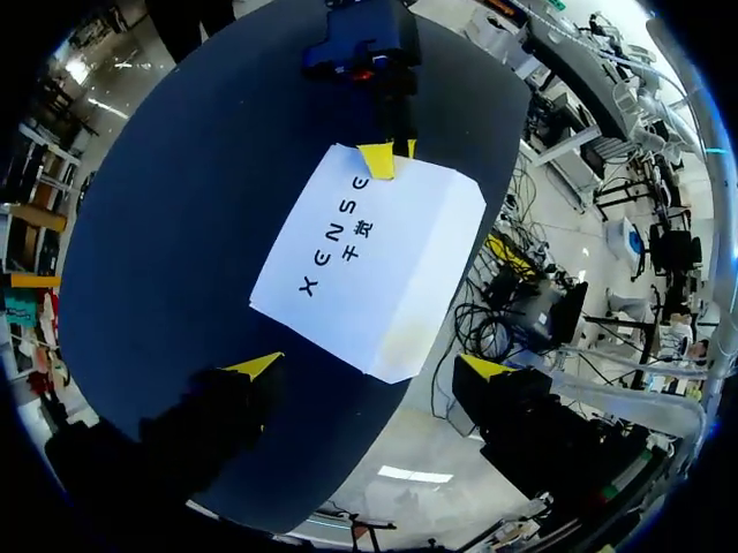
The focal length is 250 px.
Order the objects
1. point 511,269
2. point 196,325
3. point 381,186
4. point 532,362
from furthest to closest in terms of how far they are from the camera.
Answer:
point 511,269 → point 532,362 → point 196,325 → point 381,186

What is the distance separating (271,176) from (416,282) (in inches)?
8.59

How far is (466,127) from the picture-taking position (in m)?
0.318

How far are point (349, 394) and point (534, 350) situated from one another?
1103 mm

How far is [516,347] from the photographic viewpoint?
1.007 meters

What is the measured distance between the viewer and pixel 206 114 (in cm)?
25.3

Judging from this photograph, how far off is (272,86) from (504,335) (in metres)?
1.244

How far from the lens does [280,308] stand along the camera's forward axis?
21.4cm

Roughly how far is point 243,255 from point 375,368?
19.8 centimetres

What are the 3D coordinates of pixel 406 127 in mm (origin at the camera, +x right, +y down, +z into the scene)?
(36, -146, 215)

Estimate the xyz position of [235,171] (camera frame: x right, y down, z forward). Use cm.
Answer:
(-17.4, -12.9, 26.1)

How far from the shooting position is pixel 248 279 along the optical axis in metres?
0.260

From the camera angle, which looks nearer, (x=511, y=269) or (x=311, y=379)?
(x=311, y=379)

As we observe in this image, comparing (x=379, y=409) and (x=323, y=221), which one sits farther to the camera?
(x=379, y=409)

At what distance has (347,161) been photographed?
233 mm

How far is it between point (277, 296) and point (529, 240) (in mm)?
1433

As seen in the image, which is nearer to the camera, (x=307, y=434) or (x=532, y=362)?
(x=307, y=434)

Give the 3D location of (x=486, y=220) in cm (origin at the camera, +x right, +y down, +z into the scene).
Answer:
(16.3, -7.1, 31.4)

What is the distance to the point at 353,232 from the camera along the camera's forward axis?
0.212m

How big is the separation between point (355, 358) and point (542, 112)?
2.093 metres

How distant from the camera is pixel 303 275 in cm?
21.5

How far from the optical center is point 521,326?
36.50 inches

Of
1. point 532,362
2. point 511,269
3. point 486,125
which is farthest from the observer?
point 511,269
